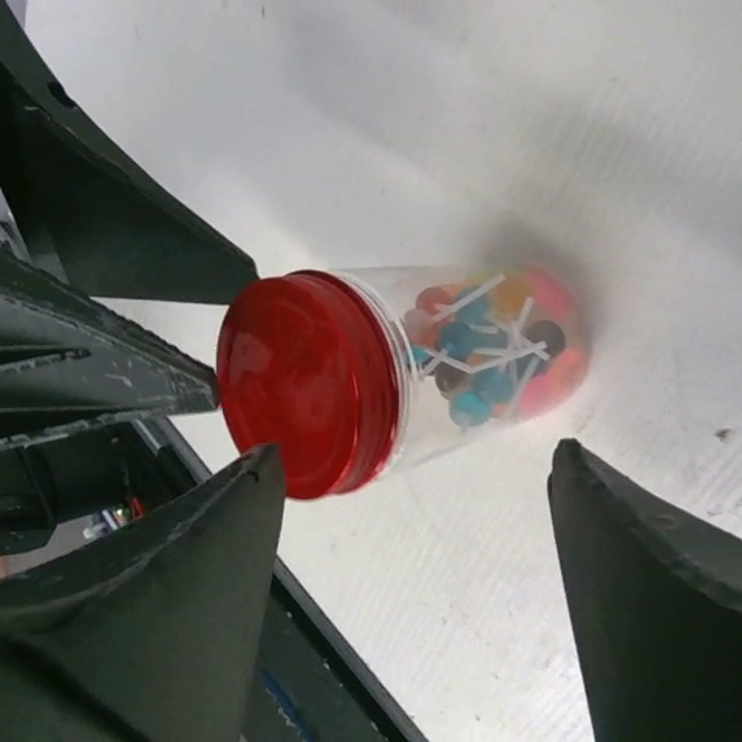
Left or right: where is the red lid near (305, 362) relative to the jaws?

Left

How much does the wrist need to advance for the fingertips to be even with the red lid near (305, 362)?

2.8 centimeters

